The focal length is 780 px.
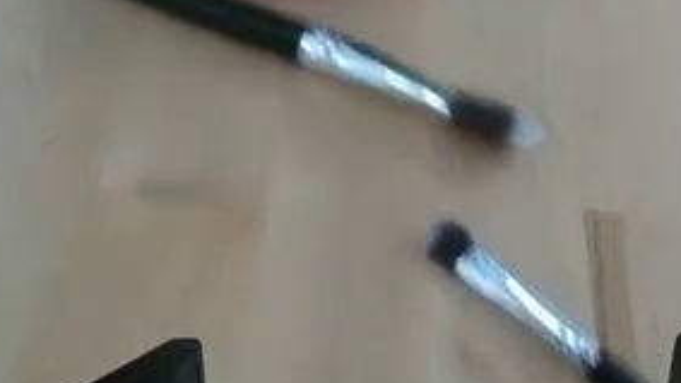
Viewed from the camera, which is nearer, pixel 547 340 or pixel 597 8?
pixel 547 340

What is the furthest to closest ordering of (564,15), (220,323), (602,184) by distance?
(564,15) → (602,184) → (220,323)

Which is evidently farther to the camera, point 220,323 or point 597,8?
point 597,8

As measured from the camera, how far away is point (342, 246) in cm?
20.2

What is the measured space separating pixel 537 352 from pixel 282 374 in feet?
0.21

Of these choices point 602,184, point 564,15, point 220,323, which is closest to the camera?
point 220,323

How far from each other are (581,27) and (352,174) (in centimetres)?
10.0

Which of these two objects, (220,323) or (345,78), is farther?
(345,78)

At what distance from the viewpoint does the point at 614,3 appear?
0.27m

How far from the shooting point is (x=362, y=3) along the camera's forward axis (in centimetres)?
25.3

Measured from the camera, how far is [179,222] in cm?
20.1

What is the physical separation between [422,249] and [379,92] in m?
0.05

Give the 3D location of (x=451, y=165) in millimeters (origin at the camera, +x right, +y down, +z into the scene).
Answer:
(32, -7, 221)

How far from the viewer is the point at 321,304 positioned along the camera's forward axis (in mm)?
193

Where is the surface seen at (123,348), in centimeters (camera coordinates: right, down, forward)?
(-4.9, 3.6, 18.1)

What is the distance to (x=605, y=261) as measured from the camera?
0.685 feet

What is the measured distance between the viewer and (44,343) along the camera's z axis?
180 millimetres

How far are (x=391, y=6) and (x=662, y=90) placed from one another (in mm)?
90

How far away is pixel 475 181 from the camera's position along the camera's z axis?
219 millimetres

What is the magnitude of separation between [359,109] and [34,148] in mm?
88

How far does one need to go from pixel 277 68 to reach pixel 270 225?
0.05 meters

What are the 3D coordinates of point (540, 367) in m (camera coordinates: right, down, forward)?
(0.049, 0.043, 0.189)

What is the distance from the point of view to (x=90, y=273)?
19.1cm
